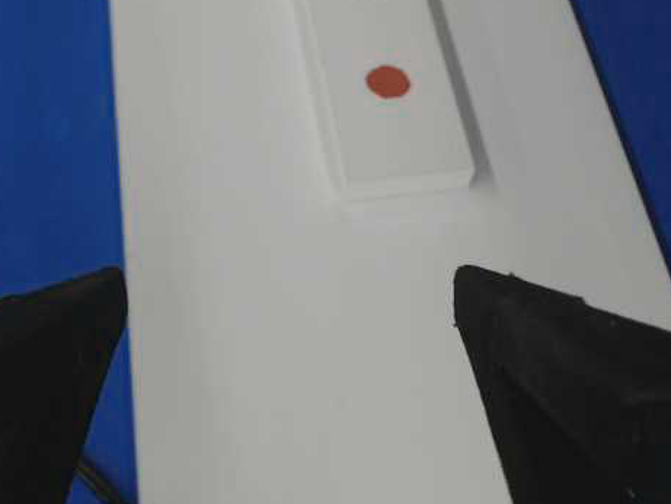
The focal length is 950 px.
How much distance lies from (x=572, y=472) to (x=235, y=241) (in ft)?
0.919

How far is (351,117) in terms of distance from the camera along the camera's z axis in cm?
41.3

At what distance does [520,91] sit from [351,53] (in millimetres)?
81

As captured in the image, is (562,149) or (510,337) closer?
(510,337)

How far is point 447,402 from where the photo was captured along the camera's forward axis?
0.365m

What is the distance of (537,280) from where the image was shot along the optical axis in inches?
15.52

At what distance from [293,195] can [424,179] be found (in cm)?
5.7

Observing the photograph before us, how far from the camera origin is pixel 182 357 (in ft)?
1.209

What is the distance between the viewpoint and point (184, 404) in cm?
35.9

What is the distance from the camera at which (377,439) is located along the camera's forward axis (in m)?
0.357

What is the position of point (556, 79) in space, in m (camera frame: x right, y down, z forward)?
(0.103, -0.081, 0.445)

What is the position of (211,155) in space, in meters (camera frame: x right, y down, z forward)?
(-0.055, -0.043, 0.416)

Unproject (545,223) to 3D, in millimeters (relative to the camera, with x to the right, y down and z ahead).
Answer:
(89, -12, 408)

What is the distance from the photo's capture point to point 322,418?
36.0cm

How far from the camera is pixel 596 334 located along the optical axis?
10.9 cm

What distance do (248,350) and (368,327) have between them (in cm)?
4.9

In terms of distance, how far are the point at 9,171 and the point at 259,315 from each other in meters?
0.129

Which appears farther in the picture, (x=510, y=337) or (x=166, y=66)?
(x=166, y=66)

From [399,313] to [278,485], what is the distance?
85mm

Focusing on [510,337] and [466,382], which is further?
[466,382]

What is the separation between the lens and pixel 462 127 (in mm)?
404
